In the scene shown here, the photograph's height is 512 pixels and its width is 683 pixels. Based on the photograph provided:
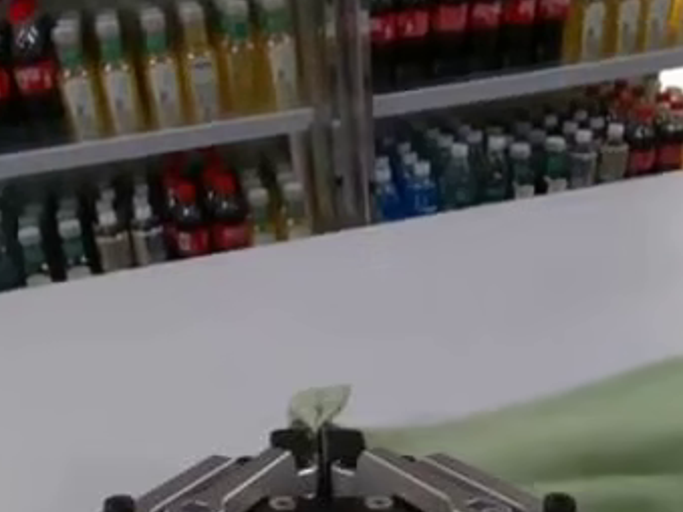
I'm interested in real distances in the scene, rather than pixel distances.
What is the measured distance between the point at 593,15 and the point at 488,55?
21.6 cm

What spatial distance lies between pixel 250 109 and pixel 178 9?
0.212 metres

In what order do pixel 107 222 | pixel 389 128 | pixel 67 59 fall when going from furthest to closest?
pixel 389 128 > pixel 107 222 > pixel 67 59

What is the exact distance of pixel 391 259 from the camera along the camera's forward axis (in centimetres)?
51.1

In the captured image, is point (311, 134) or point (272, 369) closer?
point (272, 369)

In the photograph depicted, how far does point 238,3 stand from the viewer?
114.7cm

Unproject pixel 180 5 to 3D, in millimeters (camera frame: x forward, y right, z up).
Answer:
(1164, -287, 443)

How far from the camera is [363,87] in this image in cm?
113.3

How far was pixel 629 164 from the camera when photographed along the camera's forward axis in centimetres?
148.8

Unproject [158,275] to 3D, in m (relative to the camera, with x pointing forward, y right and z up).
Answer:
(0.506, -0.143, -0.015)

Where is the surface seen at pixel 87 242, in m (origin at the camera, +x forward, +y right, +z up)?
(1.220, -0.483, 0.025)

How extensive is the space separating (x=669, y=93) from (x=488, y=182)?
581 mm

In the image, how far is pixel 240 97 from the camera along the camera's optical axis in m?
1.197

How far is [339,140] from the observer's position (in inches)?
46.11

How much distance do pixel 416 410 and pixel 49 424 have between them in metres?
0.204

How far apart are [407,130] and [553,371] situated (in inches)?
46.83

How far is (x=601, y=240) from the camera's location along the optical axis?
20.50 inches

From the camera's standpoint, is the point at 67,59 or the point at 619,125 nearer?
the point at 67,59

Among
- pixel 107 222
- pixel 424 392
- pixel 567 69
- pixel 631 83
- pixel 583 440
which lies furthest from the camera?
pixel 631 83

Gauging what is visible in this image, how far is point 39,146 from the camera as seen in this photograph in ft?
3.608

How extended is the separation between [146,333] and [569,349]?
26.5 centimetres

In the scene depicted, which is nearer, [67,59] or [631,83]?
[67,59]

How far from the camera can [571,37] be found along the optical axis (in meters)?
1.364
